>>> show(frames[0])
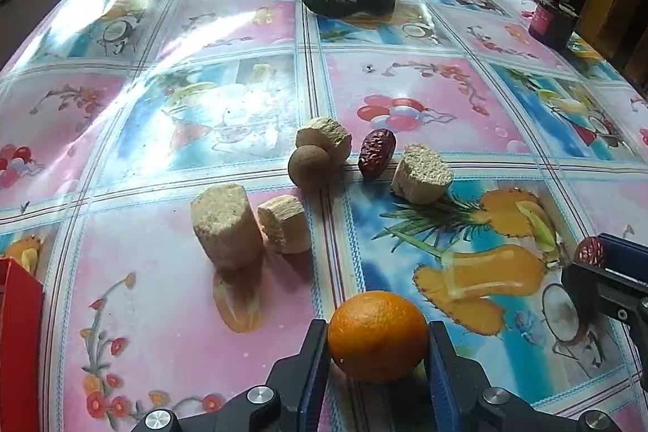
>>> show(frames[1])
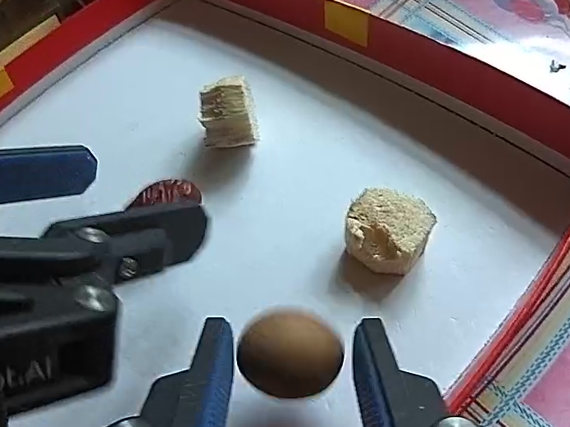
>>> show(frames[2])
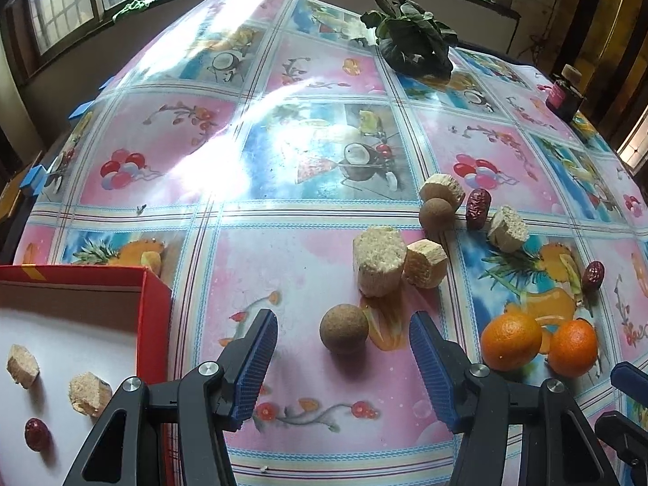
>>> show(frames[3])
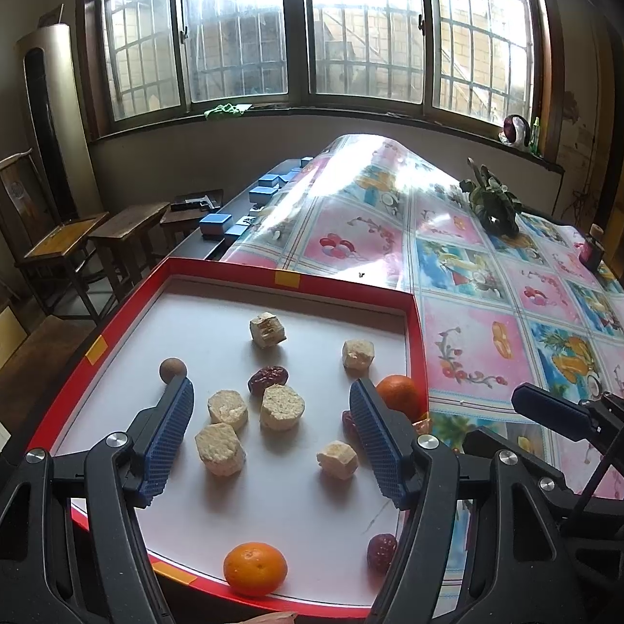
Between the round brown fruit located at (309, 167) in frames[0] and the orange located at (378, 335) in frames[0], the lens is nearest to the orange.
